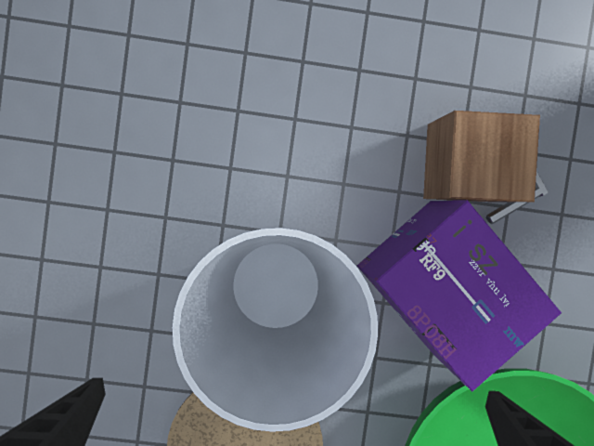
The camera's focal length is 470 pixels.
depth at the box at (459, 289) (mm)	258
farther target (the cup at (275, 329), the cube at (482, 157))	cup
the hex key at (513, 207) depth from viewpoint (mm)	316
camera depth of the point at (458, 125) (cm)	26.8
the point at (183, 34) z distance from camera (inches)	12.1
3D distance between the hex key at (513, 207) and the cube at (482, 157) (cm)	6.6
